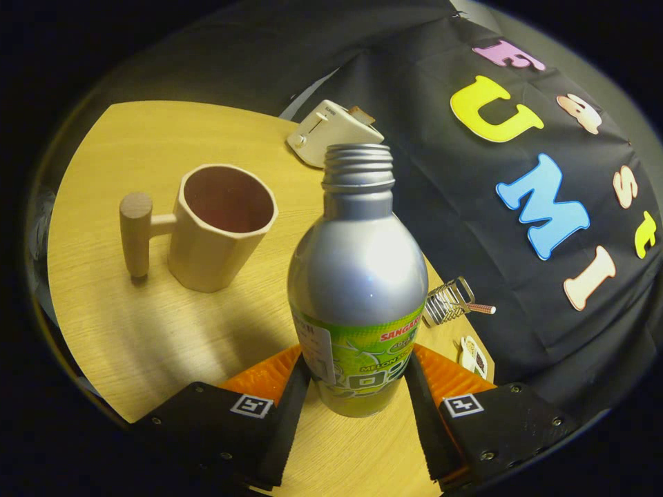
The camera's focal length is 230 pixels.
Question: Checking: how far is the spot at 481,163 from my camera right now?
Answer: ~57.7 cm

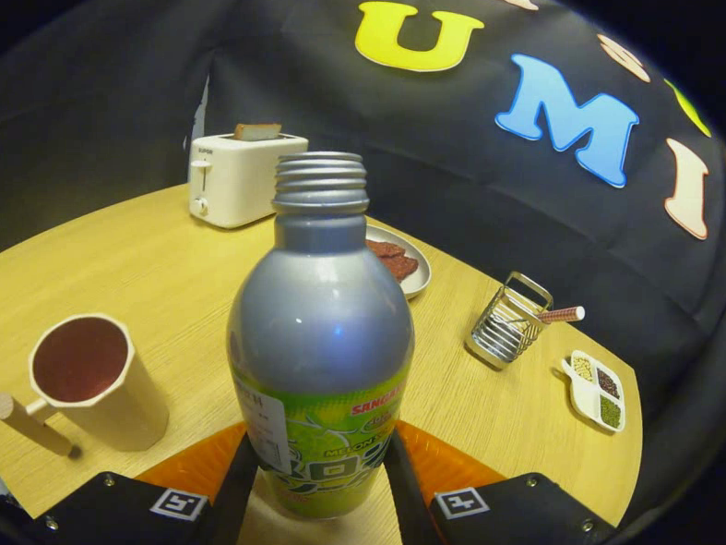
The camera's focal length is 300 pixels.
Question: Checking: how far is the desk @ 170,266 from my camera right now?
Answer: ~38.8 cm

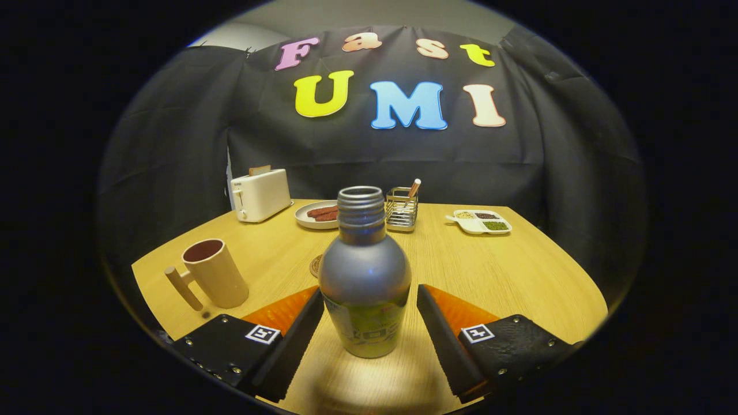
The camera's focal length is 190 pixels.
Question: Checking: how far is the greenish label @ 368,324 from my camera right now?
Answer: ~10.8 cm

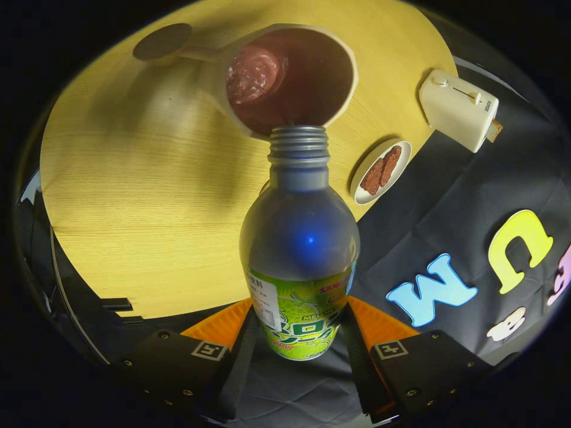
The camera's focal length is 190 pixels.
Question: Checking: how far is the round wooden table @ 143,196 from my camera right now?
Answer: ~21.3 cm

